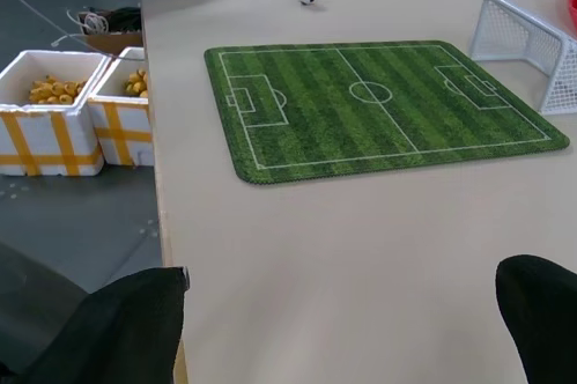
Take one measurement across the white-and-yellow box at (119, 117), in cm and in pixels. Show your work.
Real size ≈ 35.2 cm
Opposite edges: (114, 61), (124, 164)
Apparent size = √((124 − 114)² + (164 − 61)²) = 103 px
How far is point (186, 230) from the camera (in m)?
0.227
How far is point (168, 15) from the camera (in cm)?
44.9
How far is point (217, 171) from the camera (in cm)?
26.6
